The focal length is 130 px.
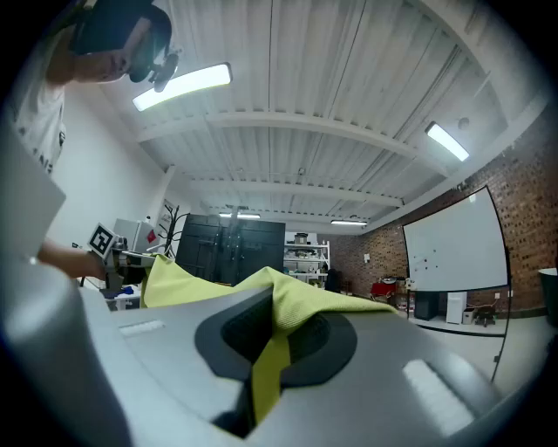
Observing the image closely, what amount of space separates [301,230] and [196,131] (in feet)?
13.210

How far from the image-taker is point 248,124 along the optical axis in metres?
1.357

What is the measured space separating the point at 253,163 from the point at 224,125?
3.191 ft

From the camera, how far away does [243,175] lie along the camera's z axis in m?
2.635

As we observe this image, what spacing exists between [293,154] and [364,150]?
117.4 cm

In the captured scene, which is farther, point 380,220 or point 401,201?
point 380,220

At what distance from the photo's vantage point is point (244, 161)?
88.93 inches

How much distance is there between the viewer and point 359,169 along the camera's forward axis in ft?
7.125

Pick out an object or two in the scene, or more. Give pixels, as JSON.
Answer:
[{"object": "cloth", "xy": [279, 341]}]

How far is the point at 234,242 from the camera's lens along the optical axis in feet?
4.130

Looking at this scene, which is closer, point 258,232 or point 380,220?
point 258,232

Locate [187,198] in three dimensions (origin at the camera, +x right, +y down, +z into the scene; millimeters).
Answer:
(-2323, -580, 2888)

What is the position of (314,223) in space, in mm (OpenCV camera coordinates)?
(1191, 78, 4560)

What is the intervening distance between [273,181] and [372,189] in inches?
90.62

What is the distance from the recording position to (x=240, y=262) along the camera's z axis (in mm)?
1279

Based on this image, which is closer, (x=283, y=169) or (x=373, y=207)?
(x=283, y=169)

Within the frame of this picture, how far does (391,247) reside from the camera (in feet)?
10.209

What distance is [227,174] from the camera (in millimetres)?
2595
